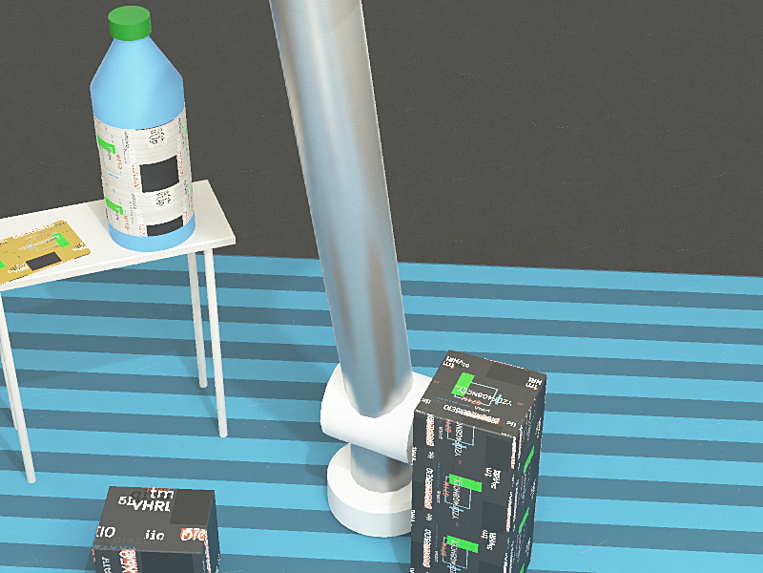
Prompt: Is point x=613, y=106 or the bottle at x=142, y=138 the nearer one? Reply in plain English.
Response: The bottle at x=142, y=138.

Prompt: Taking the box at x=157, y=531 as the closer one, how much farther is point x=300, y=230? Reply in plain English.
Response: 197.6 cm, approximately.

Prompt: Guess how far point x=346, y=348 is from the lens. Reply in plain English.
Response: Around 111.8 cm.

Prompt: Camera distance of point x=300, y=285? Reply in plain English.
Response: 150.7 cm from the camera.

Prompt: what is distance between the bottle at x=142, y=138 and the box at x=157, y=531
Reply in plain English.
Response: My estimate is 29.3 cm.

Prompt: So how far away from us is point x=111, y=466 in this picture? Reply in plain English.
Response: 130.2 cm from the camera.

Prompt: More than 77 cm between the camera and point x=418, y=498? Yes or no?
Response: Yes.

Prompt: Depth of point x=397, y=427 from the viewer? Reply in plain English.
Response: It's roughly 116.7 cm from the lens.

